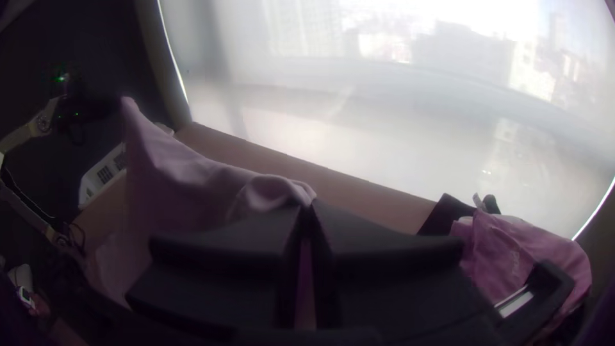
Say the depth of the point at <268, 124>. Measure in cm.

76.3cm.

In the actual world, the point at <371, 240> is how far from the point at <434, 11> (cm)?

43.2cm.

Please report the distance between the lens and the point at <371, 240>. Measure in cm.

4.6cm.

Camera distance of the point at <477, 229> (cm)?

21.6cm.

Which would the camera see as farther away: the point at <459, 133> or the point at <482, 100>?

The point at <459, 133>.

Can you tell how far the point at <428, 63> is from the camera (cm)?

36.8cm.

